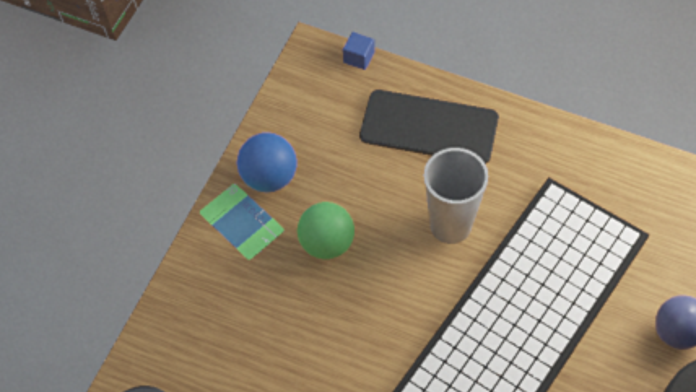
Input: the camera and the cup at (454, 182) more than 60 centimetres apart? True or false?
Output: True
Input: How far does the ball at (326, 230) lie from the point of view of this shot? Write numbers in words.
Output: One hundred twelve centimetres
Input: Does the spot at (202, 153) or the spot at (449, 163) sit farther from the camera?
Output: The spot at (202, 153)
